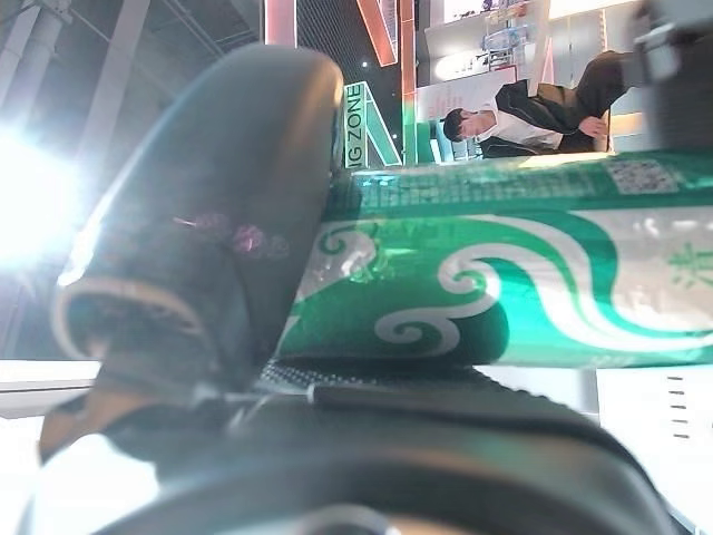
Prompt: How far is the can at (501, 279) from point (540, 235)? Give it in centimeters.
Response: About 1.2 centimeters.

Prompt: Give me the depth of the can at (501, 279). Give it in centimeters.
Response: The camera is 6.5 centimeters from the can at (501, 279).

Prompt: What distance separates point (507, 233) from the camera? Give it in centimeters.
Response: 6.6 centimeters or so.

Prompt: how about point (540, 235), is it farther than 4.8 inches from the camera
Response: no

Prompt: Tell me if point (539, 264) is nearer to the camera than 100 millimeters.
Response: yes

